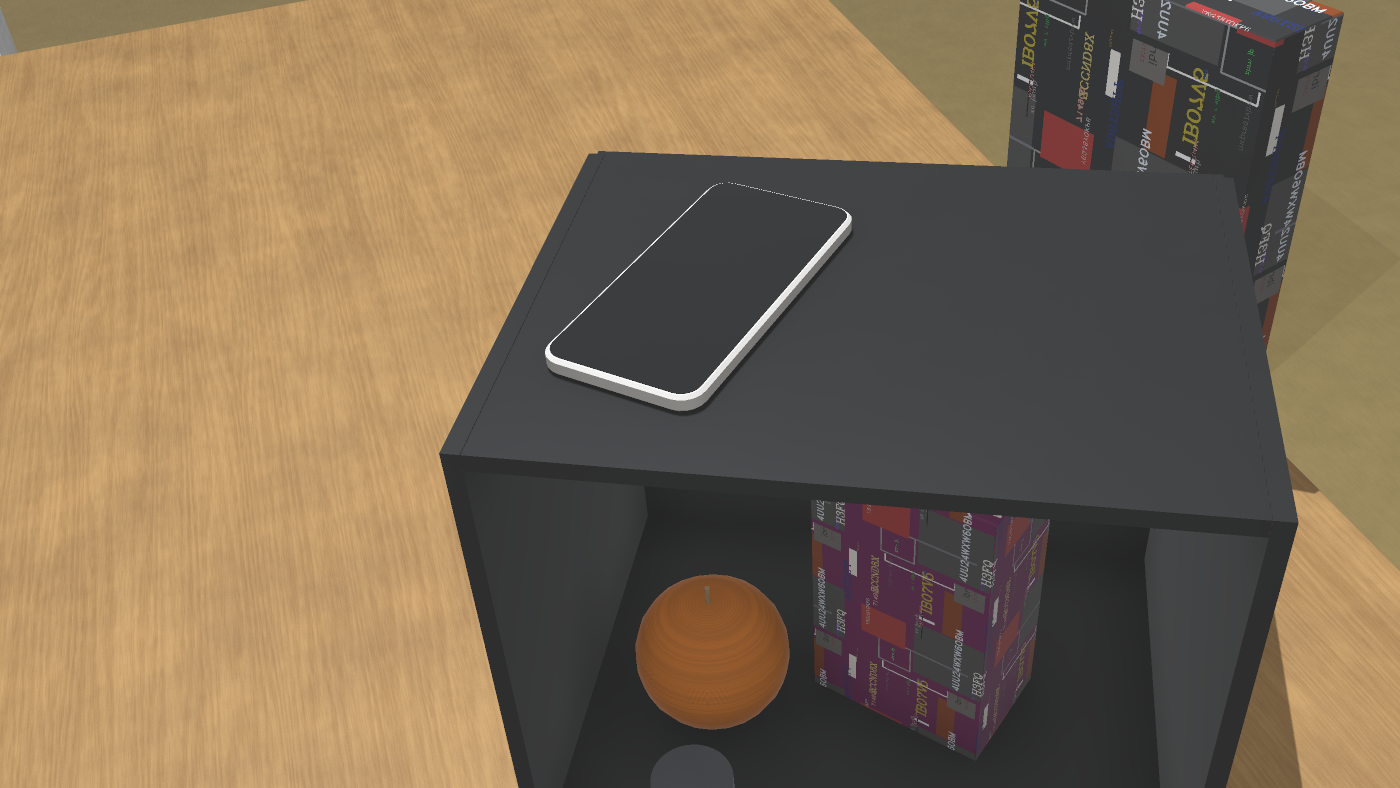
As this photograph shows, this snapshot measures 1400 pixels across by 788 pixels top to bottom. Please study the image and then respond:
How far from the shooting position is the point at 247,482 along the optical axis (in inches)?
35.93

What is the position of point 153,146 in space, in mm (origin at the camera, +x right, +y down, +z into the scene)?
(-493, -223, 1283)

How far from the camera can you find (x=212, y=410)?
0.97 m

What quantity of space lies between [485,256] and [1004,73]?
2487 millimetres

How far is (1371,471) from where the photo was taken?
2214 millimetres

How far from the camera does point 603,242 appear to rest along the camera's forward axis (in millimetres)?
638

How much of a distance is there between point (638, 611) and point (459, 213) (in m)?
0.48

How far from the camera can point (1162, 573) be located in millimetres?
725

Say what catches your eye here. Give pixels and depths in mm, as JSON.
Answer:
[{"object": "box", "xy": [927, 614], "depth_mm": 660}]

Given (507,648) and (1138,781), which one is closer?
(507,648)

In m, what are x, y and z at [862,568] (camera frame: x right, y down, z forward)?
(0.077, 0.082, 0.669)

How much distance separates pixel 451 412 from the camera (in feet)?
3.13

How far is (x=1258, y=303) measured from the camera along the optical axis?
2.660 feet

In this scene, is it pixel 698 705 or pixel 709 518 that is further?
pixel 709 518

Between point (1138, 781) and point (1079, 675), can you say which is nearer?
point (1138, 781)

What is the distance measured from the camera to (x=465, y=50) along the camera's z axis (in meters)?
1.40

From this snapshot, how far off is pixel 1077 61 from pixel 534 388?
0.42 metres

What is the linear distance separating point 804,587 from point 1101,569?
166 mm
